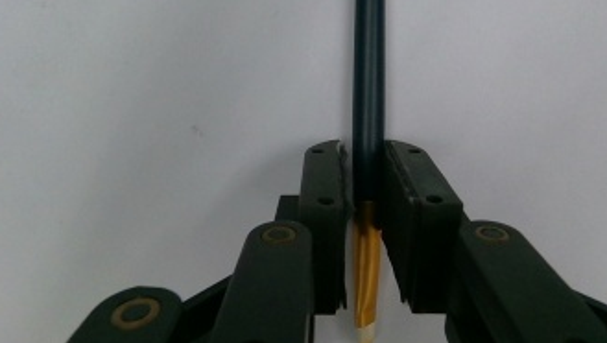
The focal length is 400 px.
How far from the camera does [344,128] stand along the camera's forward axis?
105mm

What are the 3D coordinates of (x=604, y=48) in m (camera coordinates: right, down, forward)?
(0.080, -0.033, 0.100)

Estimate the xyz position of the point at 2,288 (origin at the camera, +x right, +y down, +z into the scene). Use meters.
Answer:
(-0.083, 0.033, 0.118)

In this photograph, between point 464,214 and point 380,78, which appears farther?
point 380,78

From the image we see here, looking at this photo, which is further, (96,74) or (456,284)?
(96,74)

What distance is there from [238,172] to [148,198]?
1.01 inches

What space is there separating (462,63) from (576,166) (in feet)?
0.14

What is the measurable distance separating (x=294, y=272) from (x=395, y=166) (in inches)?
1.35

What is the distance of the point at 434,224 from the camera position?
2.81 inches

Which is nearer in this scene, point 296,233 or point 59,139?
point 296,233

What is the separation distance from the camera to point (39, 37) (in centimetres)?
10.7

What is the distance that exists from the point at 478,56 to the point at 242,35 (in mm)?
62

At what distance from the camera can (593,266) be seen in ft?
0.35

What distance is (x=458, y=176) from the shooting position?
0.11 m

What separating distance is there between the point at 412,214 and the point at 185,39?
0.07 metres

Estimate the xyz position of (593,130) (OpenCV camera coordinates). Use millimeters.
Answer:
(79, -11, 103)

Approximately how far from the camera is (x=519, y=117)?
104 millimetres

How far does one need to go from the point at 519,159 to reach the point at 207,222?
8.7 centimetres

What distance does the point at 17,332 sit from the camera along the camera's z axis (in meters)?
0.12

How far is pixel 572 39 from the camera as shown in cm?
10.0

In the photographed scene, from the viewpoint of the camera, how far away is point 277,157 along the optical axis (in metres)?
0.11
